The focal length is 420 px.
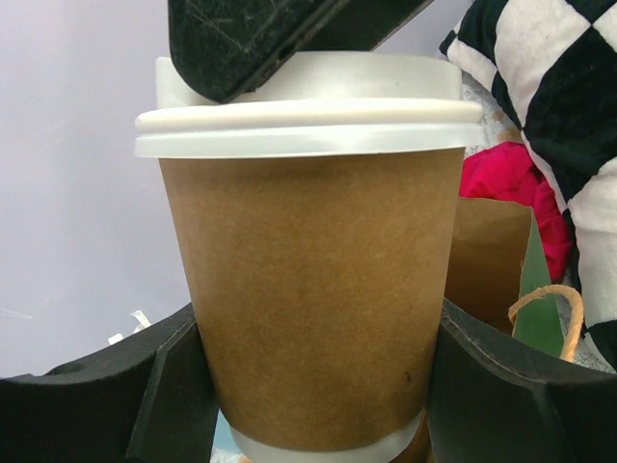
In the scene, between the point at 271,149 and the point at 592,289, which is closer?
the point at 271,149

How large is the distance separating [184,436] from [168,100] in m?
0.07

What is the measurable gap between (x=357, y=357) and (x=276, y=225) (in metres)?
0.04

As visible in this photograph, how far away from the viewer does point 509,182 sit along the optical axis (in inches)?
21.03

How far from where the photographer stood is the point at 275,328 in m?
0.09

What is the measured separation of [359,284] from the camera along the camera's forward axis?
3.20 inches

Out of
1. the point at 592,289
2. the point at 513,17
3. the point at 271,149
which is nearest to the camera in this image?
the point at 271,149

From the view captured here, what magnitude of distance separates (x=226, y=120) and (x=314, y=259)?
0.03 meters

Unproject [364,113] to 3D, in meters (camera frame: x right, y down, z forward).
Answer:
(0.009, -0.019, 0.066)

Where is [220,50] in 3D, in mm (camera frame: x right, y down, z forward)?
(-15, -30, 70)

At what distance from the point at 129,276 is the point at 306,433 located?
60.9cm

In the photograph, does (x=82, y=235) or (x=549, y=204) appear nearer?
(x=549, y=204)

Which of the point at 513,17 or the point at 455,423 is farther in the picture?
the point at 513,17

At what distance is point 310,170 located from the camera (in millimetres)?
71

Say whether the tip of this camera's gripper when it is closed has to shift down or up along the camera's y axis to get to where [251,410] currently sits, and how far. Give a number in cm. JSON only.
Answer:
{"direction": "down", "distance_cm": 2.3}

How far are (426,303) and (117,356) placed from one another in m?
0.07

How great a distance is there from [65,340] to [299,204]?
2.207 feet

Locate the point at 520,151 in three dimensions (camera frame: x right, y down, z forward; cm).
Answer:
(28.3, -10.6, 53.7)

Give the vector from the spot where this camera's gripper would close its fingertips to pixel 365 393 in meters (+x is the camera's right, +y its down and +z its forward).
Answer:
(0.007, 0.016, -0.056)

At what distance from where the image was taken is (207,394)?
11.1 cm

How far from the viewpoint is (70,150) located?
1.765 ft

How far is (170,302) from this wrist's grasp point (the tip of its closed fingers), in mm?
605

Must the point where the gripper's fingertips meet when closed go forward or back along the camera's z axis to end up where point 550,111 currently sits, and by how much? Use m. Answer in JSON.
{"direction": "forward", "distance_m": 0.310}

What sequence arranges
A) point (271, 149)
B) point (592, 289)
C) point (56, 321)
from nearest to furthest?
1. point (271, 149)
2. point (592, 289)
3. point (56, 321)

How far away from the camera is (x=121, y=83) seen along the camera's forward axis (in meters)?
0.54

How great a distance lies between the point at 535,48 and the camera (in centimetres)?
48.7

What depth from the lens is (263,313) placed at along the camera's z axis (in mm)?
85
